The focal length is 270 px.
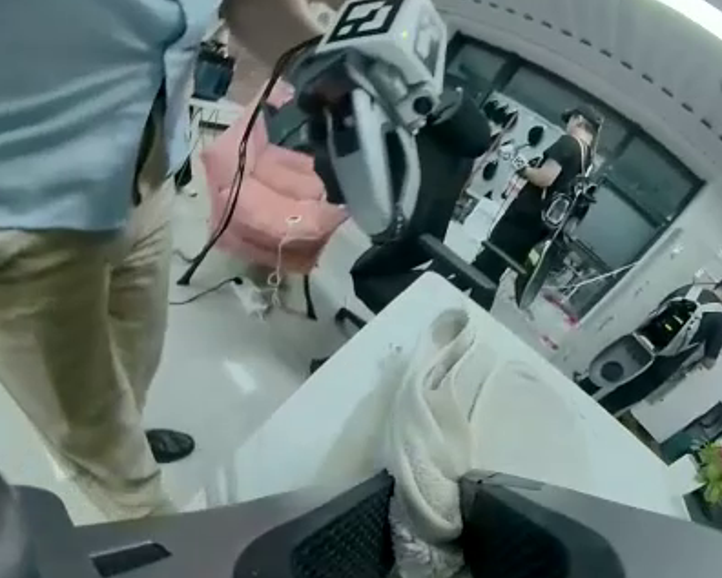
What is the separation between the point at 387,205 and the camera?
19.0cm

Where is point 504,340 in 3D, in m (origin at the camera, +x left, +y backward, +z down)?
(-0.207, -0.359, 0.071)

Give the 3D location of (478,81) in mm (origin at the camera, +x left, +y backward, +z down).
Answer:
(-1313, -2984, -2730)

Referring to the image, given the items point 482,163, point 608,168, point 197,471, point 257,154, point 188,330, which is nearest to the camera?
point 197,471

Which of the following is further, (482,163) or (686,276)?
(482,163)

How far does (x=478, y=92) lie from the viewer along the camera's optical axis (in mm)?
2997

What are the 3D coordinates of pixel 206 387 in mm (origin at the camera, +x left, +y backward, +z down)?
(544, -897, 314)

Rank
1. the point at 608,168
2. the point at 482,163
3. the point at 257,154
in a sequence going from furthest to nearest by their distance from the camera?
the point at 482,163 → the point at 608,168 → the point at 257,154

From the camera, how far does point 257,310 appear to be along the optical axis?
1.250 m

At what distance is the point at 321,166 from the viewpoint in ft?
0.800

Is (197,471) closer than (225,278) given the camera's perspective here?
Yes

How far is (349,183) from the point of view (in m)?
0.191

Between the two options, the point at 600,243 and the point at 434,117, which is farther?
the point at 600,243

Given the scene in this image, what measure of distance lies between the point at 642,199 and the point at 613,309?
1.387 meters

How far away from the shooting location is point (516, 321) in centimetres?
241.5

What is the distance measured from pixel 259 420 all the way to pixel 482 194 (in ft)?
10.821

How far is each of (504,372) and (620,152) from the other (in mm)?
3469

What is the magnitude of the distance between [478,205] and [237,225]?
7.570 ft

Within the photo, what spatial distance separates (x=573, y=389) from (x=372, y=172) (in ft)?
1.426

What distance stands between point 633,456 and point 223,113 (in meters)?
4.054

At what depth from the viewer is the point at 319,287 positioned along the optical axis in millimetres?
1587

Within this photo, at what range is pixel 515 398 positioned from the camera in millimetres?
249

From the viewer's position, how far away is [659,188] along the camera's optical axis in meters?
1.798
